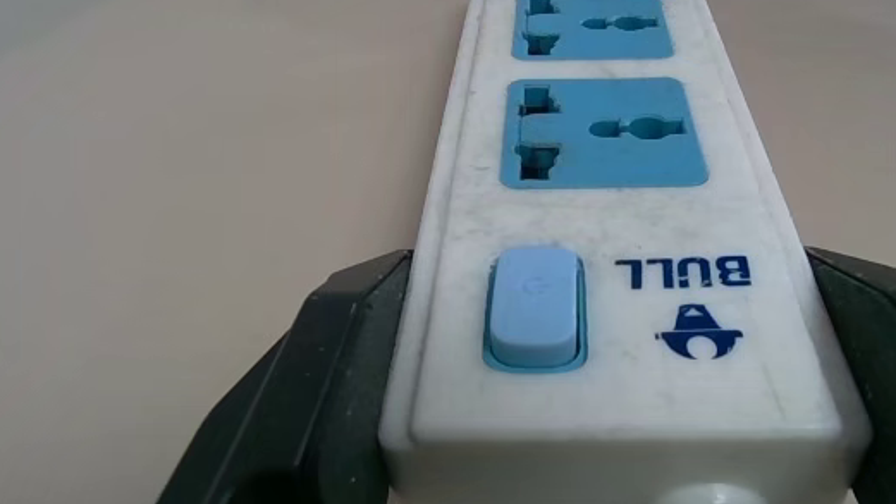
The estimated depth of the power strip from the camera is 79 mm.
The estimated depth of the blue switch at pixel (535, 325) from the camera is 81 mm.
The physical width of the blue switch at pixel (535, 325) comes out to 12 mm.
